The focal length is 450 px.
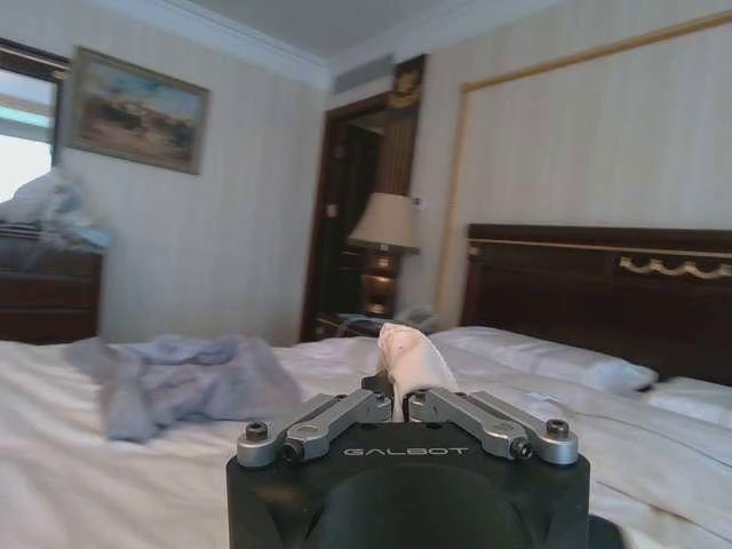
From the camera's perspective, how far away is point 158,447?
72.6cm

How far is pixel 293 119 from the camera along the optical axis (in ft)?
11.789

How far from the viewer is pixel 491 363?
1.464 m

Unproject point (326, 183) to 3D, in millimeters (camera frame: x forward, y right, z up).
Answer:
(3685, -343, 801)

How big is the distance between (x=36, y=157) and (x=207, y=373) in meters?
2.531

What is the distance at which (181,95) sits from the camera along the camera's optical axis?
305.1cm

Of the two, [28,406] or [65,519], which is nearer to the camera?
[65,519]

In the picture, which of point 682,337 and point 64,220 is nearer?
point 682,337

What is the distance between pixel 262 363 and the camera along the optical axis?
1061 millimetres

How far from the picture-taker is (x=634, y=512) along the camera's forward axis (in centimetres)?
70.3

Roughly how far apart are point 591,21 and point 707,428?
1.845 metres

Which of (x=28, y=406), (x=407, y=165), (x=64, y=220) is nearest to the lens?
(x=28, y=406)

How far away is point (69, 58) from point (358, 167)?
2.049 m

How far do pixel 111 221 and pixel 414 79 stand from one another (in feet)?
7.077

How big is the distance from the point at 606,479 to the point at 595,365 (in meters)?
0.875

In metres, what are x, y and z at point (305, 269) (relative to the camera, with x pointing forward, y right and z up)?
(3.809, -0.527, 0.102)

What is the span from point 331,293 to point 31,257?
2.057 meters

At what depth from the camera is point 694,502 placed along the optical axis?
2.294 feet

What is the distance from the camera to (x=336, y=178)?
12.215 feet

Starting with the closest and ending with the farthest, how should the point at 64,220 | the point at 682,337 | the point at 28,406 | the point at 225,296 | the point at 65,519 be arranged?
1. the point at 65,519
2. the point at 28,406
3. the point at 682,337
4. the point at 64,220
5. the point at 225,296

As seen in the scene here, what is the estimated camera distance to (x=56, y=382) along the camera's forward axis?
3.091 feet

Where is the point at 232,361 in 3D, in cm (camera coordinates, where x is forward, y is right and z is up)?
(100.4, -30.3, -18.0)

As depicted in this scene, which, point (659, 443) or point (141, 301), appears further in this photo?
point (141, 301)
